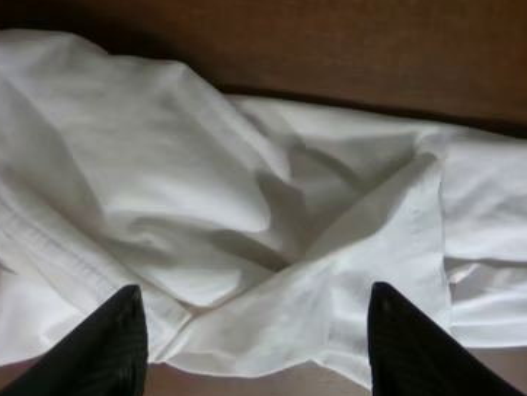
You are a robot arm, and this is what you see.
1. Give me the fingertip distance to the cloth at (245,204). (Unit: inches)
4.8 in
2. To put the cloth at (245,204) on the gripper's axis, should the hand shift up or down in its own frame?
down
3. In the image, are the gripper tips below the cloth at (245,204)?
yes
